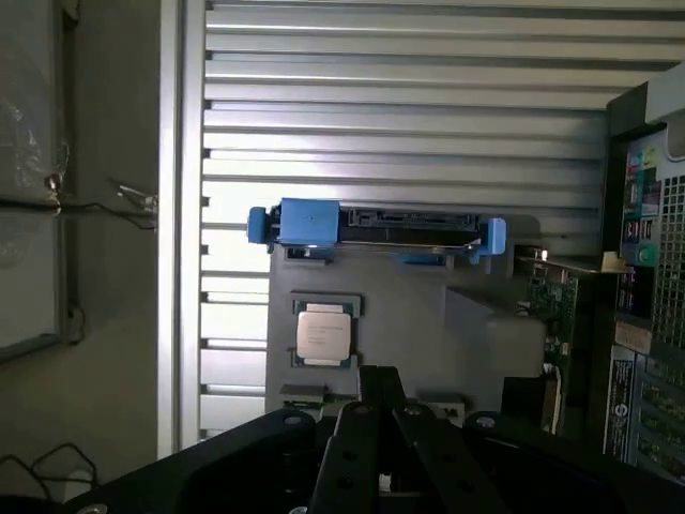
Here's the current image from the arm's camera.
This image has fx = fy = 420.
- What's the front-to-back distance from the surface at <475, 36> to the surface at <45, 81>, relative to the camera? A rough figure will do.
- The gap is 71 centimetres.
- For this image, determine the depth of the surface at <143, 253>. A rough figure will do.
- I'd estimate 117 centimetres.
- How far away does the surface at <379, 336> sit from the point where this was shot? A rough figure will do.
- The depth is 35 centimetres.
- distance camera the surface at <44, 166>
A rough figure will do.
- Around 103 centimetres.
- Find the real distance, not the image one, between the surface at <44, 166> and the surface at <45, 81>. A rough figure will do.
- Just about 22 centimetres.
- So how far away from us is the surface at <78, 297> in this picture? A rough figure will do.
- That's 119 centimetres.
